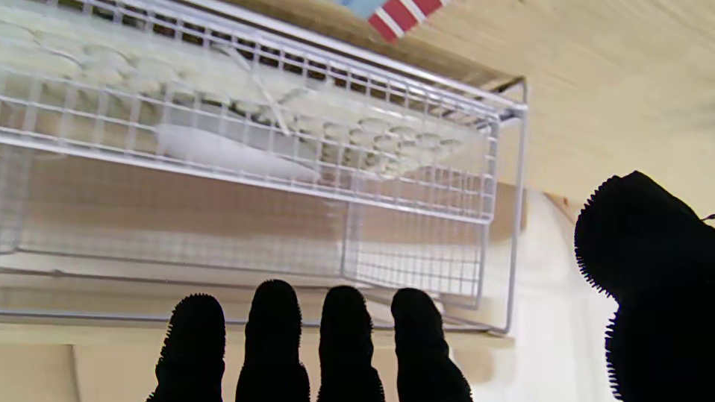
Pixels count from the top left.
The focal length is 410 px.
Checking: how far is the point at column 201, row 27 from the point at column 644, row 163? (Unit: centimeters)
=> I'd say 46.3 centimeters.
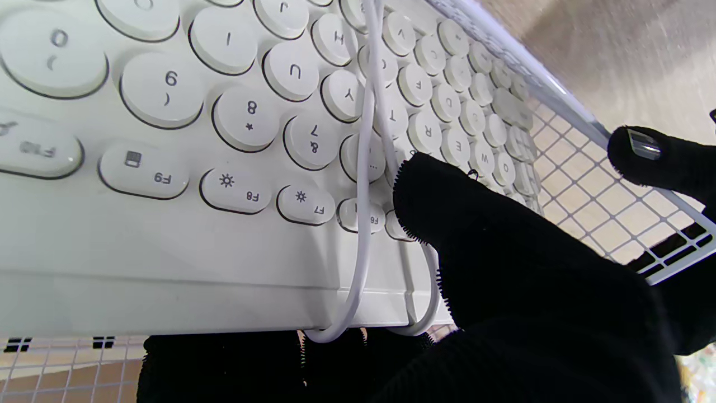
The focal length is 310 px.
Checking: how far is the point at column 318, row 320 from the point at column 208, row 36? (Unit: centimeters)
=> I'd say 8.0 centimeters.
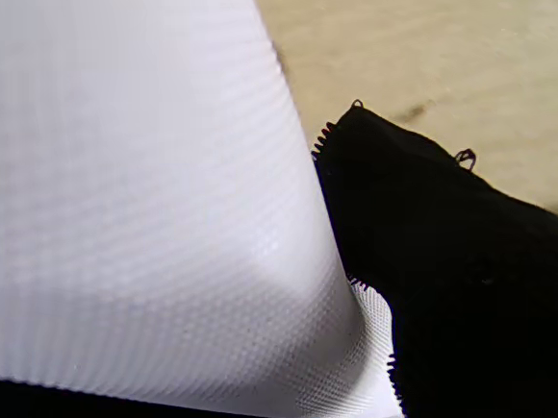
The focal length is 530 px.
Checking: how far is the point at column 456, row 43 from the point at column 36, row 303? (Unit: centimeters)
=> I'd say 10.2 centimeters.
